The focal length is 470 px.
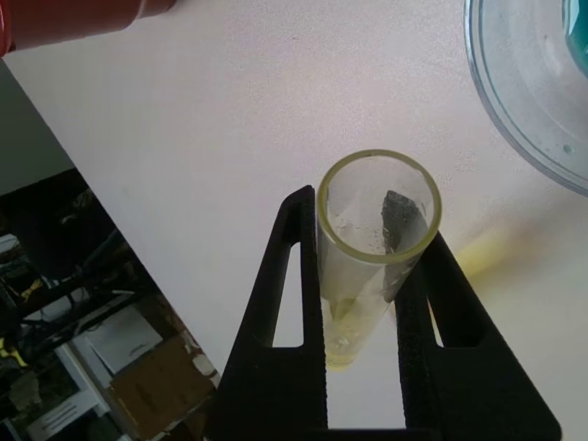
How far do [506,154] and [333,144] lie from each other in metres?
0.08

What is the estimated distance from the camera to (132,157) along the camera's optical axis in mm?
371

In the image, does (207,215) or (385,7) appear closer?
(385,7)

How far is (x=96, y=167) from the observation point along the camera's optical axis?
42.7 centimetres

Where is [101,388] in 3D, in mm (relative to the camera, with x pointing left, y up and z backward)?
(978, -856, -2390)

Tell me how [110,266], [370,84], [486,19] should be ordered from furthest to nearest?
[110,266] → [370,84] → [486,19]

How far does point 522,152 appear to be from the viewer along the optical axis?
0.392 feet

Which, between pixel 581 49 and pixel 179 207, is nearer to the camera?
pixel 581 49

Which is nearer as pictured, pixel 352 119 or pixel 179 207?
pixel 352 119

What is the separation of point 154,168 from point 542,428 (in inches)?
12.84

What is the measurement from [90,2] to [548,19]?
0.19 meters

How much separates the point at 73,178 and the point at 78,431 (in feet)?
4.72

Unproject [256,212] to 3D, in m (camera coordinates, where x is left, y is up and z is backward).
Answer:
(0.022, 0.005, -0.287)

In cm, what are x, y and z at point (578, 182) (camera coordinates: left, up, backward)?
(-7.2, 1.0, -11.4)

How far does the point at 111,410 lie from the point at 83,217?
1154mm

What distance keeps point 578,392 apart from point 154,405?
2.38 m

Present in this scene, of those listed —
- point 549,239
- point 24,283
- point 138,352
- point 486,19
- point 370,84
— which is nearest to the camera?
point 486,19

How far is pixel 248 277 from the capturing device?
327 mm

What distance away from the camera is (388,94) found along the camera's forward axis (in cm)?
18.8

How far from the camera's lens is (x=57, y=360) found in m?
2.57

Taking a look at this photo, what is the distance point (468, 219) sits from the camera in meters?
0.19

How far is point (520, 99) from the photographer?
125 millimetres

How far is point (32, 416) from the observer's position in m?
2.36
